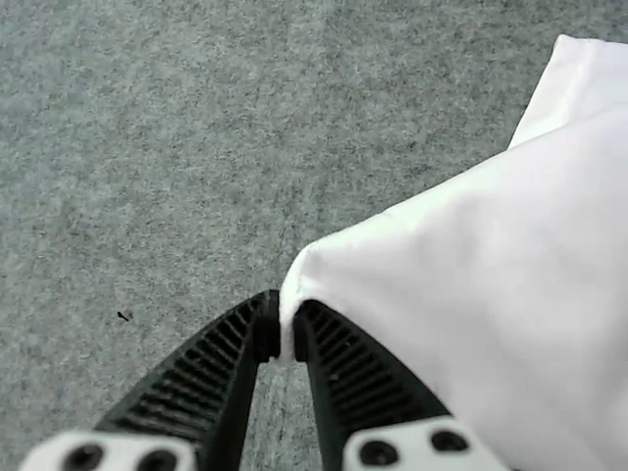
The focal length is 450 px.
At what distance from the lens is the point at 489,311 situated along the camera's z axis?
15.4 centimetres

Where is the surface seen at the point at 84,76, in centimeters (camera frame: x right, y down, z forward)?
(-13.8, -9.9, 28.7)

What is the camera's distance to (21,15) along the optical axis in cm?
32.7

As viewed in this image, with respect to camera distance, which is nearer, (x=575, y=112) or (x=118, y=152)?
(x=575, y=112)

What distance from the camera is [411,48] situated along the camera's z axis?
22.2cm

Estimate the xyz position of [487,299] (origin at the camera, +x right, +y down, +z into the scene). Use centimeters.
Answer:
(6.4, 2.4, 15.4)

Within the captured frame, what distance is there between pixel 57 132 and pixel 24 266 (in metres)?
0.09

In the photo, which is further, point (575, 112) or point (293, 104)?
point (293, 104)

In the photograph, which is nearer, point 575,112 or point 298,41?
point 575,112

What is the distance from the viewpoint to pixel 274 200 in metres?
0.22

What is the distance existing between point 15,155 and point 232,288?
18.4 centimetres

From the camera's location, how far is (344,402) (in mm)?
87

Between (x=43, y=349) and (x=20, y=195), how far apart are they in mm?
100

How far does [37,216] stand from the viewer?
270mm

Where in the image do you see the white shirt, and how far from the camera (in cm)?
[472, 275], 15.5 cm

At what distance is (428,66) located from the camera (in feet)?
0.71

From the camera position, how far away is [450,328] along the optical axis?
15.5 centimetres

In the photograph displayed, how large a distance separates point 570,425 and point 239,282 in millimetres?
144
